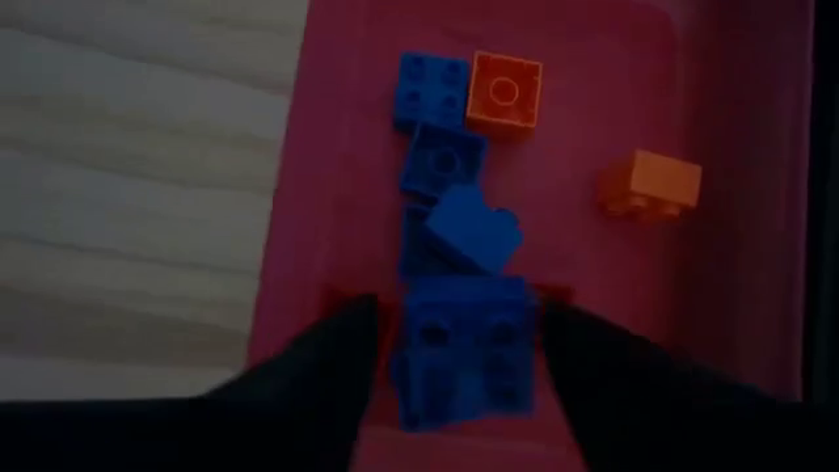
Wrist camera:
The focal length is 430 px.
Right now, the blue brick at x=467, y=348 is 0.013 m from the gripper tips.
